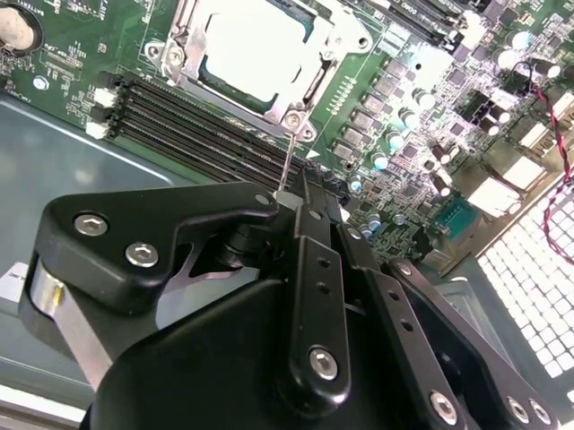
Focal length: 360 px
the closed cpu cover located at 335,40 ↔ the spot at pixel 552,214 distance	137 millimeters
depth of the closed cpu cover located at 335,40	176 millimeters
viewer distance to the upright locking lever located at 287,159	209 millimeters
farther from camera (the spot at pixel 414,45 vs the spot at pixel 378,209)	The spot at pixel 378,209
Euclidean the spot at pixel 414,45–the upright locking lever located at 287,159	89 millimeters
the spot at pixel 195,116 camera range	203 millimeters
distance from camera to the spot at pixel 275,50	177 millimeters
